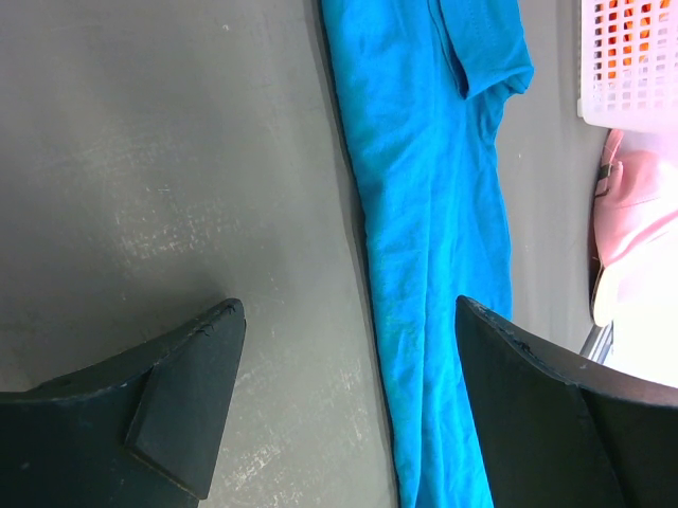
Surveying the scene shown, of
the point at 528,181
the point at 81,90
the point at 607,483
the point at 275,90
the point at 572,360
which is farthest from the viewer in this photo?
the point at 528,181

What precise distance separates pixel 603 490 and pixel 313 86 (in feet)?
0.52

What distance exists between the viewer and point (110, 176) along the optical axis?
0.12 meters

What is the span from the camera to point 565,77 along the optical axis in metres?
0.41

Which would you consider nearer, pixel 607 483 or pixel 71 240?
pixel 607 483

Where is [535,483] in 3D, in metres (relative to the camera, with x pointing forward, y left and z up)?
(0.084, -0.039, -0.047)

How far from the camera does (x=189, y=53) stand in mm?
130

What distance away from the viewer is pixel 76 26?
107 millimetres

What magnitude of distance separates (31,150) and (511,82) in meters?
0.23

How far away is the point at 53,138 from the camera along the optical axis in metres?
0.11

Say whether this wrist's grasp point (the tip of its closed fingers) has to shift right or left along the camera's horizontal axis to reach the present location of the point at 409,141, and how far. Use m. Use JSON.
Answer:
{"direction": "right", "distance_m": 0.027}

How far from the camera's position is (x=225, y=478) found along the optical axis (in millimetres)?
157

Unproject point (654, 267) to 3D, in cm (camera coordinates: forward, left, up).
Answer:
(67.3, -50.9, -2.1)

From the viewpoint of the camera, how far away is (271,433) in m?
0.17

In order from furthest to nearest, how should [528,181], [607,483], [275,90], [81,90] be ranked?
[528,181] → [275,90] → [81,90] → [607,483]

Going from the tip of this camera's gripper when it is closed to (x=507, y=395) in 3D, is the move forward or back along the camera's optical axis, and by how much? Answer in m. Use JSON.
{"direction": "back", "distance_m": 0.052}

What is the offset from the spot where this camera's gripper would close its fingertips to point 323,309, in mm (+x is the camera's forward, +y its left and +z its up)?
(39, 10, -6)

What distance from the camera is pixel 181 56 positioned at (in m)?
0.13

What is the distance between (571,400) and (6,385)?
13.0 centimetres

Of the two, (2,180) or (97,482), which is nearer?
(97,482)

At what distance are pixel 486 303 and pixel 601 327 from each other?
520mm

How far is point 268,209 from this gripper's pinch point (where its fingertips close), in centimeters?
4.9

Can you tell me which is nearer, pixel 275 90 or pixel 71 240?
pixel 71 240

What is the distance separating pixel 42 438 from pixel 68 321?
70 millimetres

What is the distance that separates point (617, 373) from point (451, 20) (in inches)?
7.44

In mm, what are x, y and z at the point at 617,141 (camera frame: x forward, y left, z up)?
(551, -367, 153)

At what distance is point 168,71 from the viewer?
126mm
